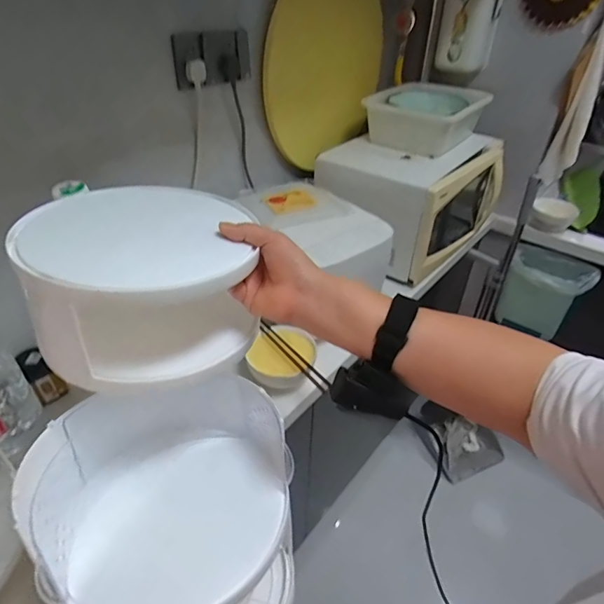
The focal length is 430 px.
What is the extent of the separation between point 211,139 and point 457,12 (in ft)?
2.387

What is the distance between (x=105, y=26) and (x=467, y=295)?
3.705 ft

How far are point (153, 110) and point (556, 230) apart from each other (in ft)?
3.809

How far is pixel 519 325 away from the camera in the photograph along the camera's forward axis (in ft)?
4.476

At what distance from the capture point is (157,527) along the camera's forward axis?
0.439 m

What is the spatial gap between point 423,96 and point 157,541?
113.2 centimetres

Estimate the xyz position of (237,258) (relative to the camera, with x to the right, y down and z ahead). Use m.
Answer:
(-0.064, -0.043, 0.420)

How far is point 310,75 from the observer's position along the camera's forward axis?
4.194 ft

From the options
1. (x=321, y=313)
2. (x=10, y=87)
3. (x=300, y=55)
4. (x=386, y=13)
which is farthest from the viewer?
(x=300, y=55)

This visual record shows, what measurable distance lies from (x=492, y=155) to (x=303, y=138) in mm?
661

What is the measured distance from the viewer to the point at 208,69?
791 mm

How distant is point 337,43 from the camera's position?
1160 mm

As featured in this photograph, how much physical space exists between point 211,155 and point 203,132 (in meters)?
0.051

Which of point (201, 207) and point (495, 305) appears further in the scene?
point (495, 305)

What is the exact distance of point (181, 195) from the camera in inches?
20.19

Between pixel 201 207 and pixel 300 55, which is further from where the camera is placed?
pixel 300 55

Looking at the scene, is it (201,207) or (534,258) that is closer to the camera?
(201,207)

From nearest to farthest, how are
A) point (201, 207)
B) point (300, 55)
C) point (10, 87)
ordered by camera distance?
point (201, 207)
point (10, 87)
point (300, 55)

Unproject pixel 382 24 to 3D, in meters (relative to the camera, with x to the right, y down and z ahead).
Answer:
(0.203, -0.694, 1.066)

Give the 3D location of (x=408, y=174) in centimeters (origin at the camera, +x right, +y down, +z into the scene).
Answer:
(26.3, -31.3, 104.8)

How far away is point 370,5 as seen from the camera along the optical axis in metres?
1.023

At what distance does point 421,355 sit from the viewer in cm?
38.6

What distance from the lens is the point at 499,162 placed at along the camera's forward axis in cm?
109.9
